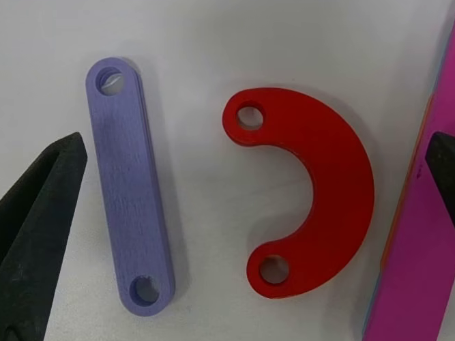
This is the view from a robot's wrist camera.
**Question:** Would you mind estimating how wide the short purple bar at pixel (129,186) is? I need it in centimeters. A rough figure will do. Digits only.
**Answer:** 2

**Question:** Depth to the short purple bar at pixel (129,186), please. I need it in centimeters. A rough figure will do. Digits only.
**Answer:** 15

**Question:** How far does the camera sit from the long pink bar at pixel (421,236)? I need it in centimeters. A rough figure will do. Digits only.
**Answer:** 14

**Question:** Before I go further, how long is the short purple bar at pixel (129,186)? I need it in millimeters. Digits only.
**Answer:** 89

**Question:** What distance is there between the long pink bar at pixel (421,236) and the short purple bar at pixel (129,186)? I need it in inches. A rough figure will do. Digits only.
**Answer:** 4

